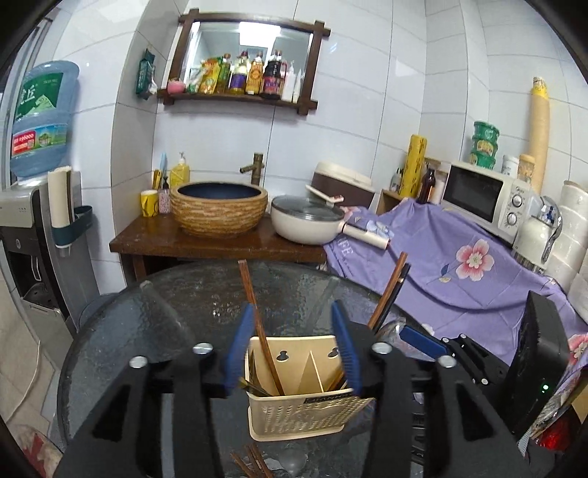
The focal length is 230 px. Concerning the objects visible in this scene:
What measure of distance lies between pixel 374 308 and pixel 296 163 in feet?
2.710

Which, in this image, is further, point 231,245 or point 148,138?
point 148,138

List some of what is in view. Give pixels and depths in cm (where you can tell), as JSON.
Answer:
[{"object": "basin", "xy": [219, 206], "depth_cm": 67.8}, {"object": "microwave", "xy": [484, 199], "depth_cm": 66.5}, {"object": "beige perforated utensil holder", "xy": [300, 411], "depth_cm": 17.2}, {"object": "round dark glass table", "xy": [205, 294]}, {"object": "wooden stand", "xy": [205, 242], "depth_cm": 71.7}, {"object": "white pan", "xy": [309, 220], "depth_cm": 74.5}]

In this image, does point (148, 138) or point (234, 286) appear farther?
point (148, 138)

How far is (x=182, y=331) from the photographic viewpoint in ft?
1.224

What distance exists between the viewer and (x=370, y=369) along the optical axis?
67 mm

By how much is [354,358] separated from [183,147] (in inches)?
45.12

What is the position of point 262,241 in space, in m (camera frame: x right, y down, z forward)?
(-0.109, -0.023, 0.801)

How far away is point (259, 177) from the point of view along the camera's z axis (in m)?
1.000

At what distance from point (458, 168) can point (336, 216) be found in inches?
26.18

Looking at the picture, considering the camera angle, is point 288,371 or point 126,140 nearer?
point 288,371

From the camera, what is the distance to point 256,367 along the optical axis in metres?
0.218

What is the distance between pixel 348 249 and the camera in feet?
2.689

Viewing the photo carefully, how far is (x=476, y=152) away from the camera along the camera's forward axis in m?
0.716

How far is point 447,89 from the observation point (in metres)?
0.819

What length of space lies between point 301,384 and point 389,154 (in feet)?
4.252

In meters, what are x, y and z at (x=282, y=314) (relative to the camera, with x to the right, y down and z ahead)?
(-0.025, 0.146, 0.475)

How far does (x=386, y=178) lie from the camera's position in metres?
1.231
